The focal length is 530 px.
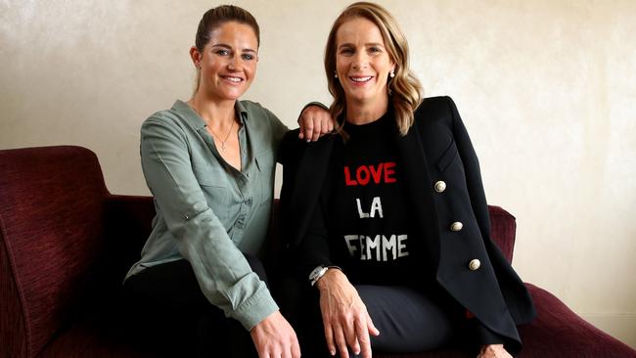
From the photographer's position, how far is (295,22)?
7.34 ft

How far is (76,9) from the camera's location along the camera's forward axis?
2.23m

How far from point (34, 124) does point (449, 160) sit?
1.79 meters

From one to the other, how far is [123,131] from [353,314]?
1.46 metres

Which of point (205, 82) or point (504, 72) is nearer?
point (205, 82)

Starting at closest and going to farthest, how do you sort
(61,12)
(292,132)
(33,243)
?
(33,243) < (292,132) < (61,12)

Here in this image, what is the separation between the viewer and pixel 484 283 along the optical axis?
4.87ft

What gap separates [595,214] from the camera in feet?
8.02

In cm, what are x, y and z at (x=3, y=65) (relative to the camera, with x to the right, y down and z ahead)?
(-133, -48, 227)

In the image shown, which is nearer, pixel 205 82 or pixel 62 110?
pixel 205 82

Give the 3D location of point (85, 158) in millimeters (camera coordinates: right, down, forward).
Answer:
(-801, -69, 1842)

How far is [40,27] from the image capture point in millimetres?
2242

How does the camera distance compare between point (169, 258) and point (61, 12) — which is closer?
point (169, 258)

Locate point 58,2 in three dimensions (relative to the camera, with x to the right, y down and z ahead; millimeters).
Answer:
(-1084, -737, 2229)

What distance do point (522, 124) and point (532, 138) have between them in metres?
0.08

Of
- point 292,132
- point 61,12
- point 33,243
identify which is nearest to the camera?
point 33,243

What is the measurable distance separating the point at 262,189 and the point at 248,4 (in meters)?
0.93

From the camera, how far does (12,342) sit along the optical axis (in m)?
1.41

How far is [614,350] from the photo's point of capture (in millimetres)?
1455

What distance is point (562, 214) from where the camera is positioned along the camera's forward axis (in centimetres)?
245

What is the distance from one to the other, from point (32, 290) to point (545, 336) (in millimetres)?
1418

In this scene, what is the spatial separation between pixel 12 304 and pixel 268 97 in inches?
49.7

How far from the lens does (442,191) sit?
153 cm
